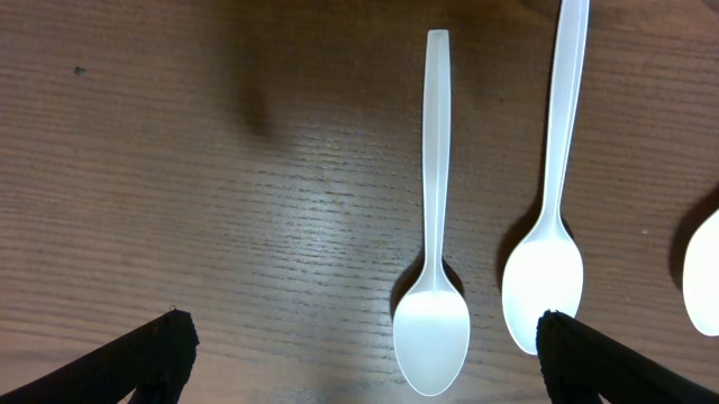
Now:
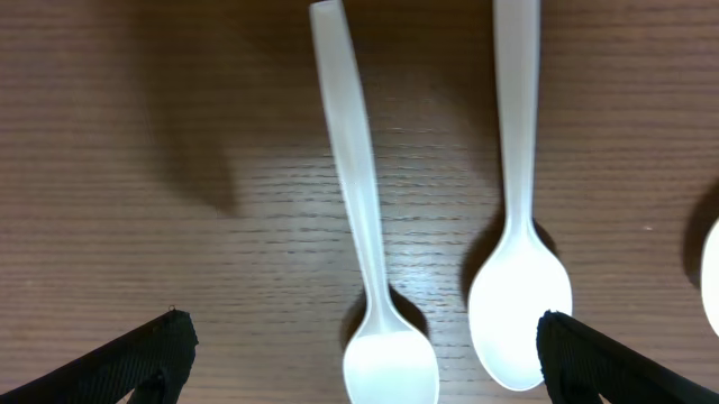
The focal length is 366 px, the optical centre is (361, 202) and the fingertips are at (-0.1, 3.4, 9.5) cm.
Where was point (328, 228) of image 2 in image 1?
[399, 200]
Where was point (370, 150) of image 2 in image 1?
[449, 144]
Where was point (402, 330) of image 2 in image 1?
[450, 291]
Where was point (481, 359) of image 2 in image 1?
[506, 325]
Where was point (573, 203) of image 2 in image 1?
[590, 204]
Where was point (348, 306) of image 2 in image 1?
[403, 270]
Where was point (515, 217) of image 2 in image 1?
[547, 210]
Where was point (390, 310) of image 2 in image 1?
[442, 274]
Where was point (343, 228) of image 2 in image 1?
[412, 201]
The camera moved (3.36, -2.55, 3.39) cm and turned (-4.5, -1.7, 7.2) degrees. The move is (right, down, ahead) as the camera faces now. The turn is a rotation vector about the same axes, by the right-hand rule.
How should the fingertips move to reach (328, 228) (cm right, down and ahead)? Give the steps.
Match in image 1: (399, 200)
Lens distortion: small
Corrected for the turn = (399, 200) rotated by (4.5, 1.7, -7.2) degrees = (408, 166)
Disparity in x = 408 - 328 = 80 px
Pixels from centre = 408 - 361 = 47 px
Depth = (focal length * move right - pixels from centre * move ahead) / disparity = (366 * 3.36 - 47 * 3.39) / 80 = (1229.76 - 159.33) / 80 = 1070.43 / 80 = 13.4 cm
Right of the camera = (x - centre x) * depth / focal length = (328 - 361) * 13.4 / 366 = -1.2 cm
Down from the camera = (y - centre y) * depth / focal length = (228 - 202) * 13.4 / 366 = 1.0 cm
From the fingertips = (right, down, depth) - fingertips = (-1.2, 1.0, 13.4) - (-0.1, 3.4, 9.5) = (-1.1, -2.4, 3.9) cm
Between the fingers? no
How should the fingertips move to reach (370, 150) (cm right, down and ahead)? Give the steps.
Match in image 1: (449, 144)
Lens distortion: small
Corrected for the turn = (449, 144) rotated by (4.5, 1.7, -7.2) degrees = (452, 102)
Disparity in x = 452 - 370 = 82 px
Pixels from centre = 452 - 361 = 91 px
Depth = (focal length * move right - pixels from centre * move ahead) / disparity = (366 * 3.36 - 91 * 3.39) / 82 = (1229.76 - 308.49) / 82 = 921.27 / 82 = 11.2 cm
Right of the camera = (x - centre x) * depth / focal length = (370 - 361) * 11.2 / 366 = 0.3 cm
Down from the camera = (y - centre y) * depth / focal length = (150 - 202) * 11.2 / 366 = -1.6 cm
From the fingertips = (right, down, depth) - fingertips = (0.3, -1.6, 11.2) - (-0.1, 3.4, 9.5) = (0.4, -5.0, 1.7) cm
Between the fingers? no
